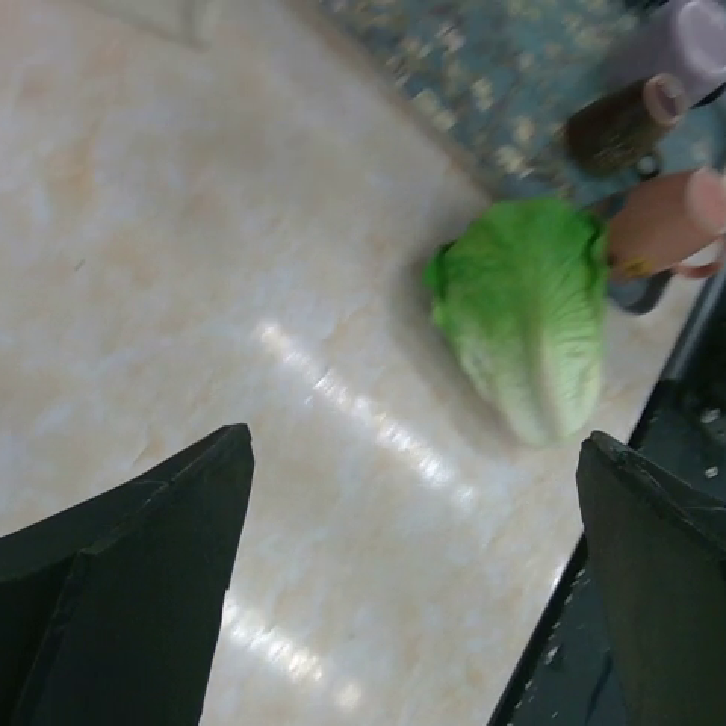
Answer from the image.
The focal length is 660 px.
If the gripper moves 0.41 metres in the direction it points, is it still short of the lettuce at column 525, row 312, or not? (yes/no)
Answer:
no
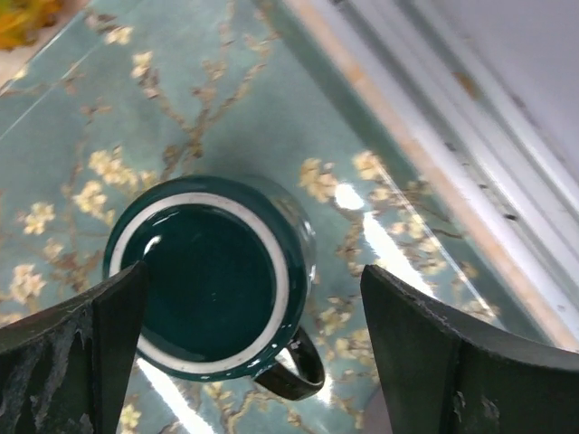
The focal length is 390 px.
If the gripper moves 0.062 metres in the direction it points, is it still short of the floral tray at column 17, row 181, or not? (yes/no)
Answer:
yes
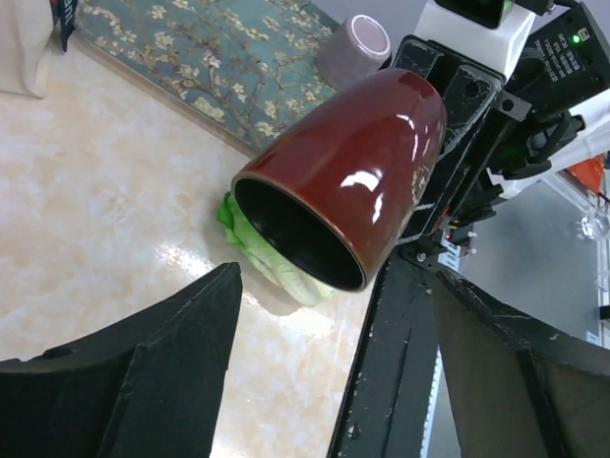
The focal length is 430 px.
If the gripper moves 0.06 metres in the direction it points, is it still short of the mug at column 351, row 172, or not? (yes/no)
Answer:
no
